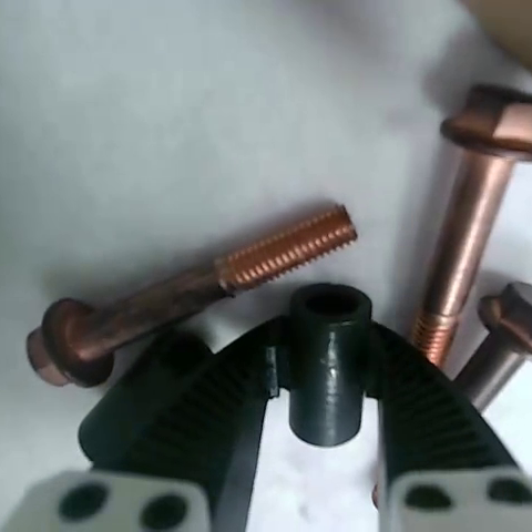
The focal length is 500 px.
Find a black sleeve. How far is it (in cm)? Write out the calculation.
Pixel: (327, 388)
Opposite edges: (330, 284), (330, 446)
Size in the image = 446 - 284 = 162 px
Actual size ≈ 3.9 cm
Distance from the camera = focal length * actual size / size in the image = 500 * 3.9 / 162 = 12.0 cm
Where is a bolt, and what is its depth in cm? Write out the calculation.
Pixel: (191, 288)
Opposite edges: (34, 367), (321, 206)
Size in the image = sqrt((321 - 34)^2 + (367 - 206)^2) = 329 px
Actual size ≈ 6.8 cm
Distance from the camera = focal length * actual size / size in the image = 500 * 6.8 / 329 = 10.3 cm
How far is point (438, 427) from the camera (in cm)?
9.2
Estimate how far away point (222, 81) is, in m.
0.094
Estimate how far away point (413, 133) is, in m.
0.099
